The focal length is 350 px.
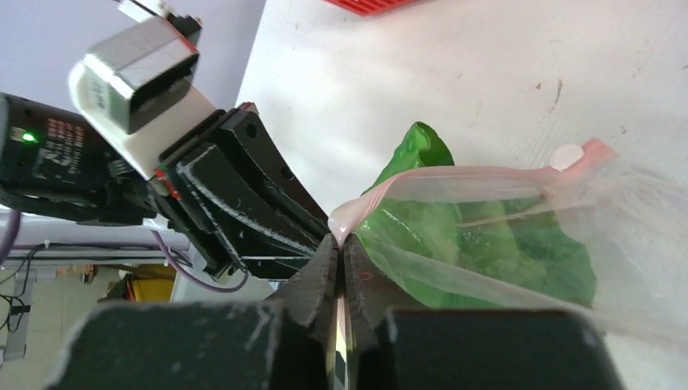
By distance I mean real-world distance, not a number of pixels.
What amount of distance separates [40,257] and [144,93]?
0.73m

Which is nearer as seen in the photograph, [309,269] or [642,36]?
[309,269]

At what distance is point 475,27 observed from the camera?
33.2cm

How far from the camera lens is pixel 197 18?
651mm

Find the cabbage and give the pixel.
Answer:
[479, 244]

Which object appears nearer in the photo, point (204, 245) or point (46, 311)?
point (204, 245)

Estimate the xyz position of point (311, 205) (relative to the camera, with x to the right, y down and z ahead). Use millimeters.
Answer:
(-17, 8, 218)

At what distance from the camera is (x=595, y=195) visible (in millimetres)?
242

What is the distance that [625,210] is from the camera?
23.0cm

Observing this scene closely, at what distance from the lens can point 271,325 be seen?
0.03m

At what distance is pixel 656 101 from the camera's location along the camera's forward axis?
22.6cm

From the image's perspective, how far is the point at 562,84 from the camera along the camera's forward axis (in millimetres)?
270

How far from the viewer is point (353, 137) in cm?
44.6

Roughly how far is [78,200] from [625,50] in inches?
15.03

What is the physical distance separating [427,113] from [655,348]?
25.7 cm

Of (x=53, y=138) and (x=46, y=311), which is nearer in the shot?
(x=53, y=138)

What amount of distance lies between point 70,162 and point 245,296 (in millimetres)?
445

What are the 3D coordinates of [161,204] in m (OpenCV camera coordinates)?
(-0.106, 0.007, 0.210)
